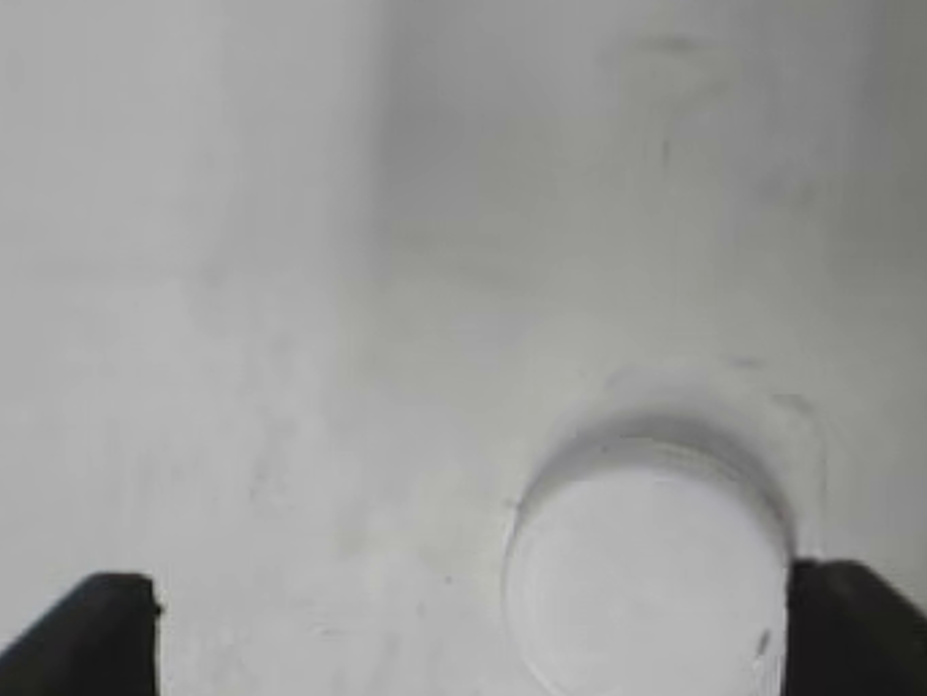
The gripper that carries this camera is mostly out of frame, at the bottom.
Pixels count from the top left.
The arm's lateral step to align the jaws with the cap is 26 millimetres to the right.
The along-axis distance from the fingertips to the cap works out to 60 millimetres.
